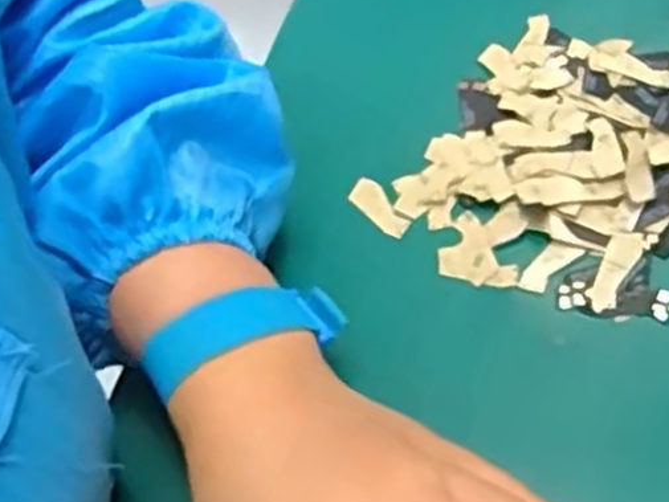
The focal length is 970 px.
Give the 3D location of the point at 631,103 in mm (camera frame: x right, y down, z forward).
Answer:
(136, -67, 428)

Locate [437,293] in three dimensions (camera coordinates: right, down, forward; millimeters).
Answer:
(45, 18, 410)

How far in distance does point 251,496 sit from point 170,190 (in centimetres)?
12.0

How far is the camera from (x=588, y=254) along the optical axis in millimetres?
397

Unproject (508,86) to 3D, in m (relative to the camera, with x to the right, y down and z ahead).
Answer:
(0.084, -0.078, 0.456)

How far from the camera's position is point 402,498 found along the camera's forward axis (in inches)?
10.92

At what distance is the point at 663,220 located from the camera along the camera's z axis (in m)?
0.392

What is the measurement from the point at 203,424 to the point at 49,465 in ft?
0.201

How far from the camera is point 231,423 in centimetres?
31.6

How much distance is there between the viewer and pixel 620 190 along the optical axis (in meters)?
0.397

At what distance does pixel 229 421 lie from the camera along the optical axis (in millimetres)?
317

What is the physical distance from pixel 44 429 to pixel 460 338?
0.181 m

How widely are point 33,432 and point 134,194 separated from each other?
0.109m

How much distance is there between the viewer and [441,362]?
0.402 m

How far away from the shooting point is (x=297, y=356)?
334 millimetres

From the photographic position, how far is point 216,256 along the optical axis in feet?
1.176
